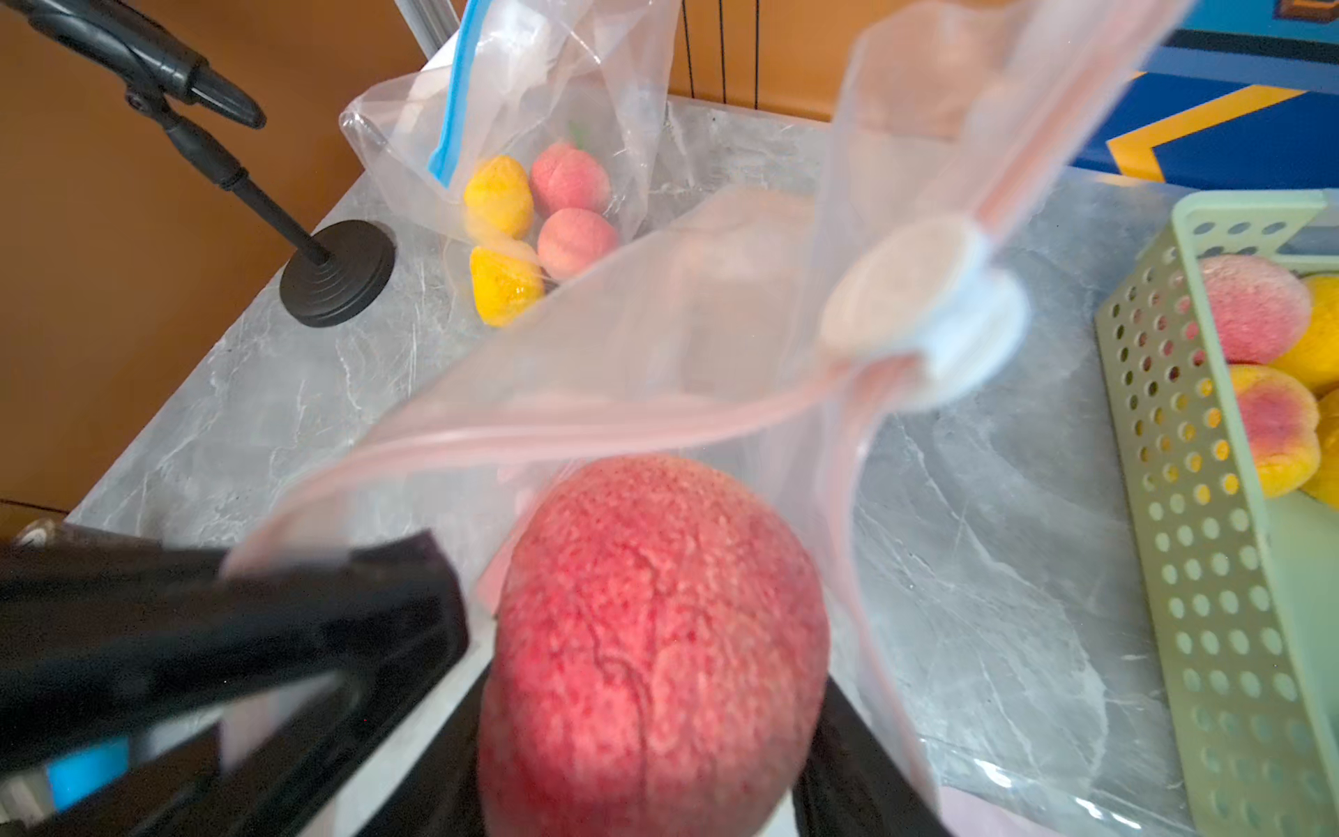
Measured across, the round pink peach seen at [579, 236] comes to 59 mm.
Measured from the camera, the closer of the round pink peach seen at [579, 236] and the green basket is the green basket.
